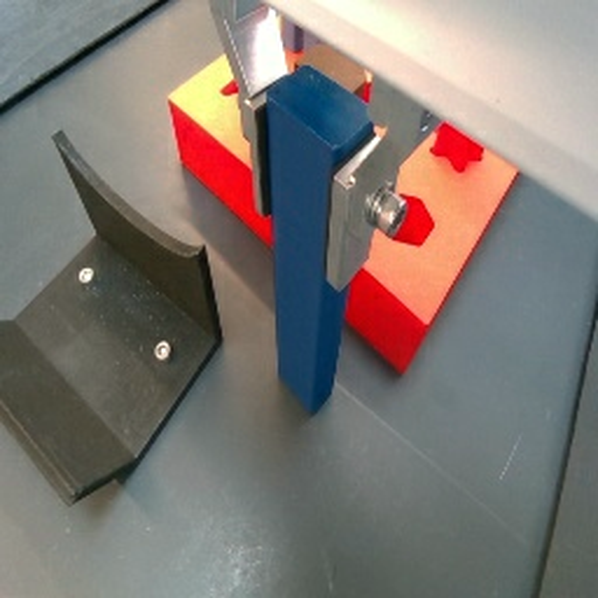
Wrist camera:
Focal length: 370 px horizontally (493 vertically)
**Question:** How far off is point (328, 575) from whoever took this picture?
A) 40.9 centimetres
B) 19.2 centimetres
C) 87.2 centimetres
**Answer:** B) 19.2 centimetres

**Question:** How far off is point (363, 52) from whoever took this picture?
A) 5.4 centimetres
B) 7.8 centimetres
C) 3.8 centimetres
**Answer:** B) 7.8 centimetres

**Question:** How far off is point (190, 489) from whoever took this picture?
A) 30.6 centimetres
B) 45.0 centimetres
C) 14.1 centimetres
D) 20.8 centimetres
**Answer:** D) 20.8 centimetres

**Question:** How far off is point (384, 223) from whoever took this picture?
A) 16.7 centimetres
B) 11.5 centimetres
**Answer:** B) 11.5 centimetres

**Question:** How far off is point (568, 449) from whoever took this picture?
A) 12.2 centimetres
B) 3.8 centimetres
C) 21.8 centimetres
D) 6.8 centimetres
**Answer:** C) 21.8 centimetres

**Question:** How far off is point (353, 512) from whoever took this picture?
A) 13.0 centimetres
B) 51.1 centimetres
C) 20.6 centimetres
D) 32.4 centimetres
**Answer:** C) 20.6 centimetres

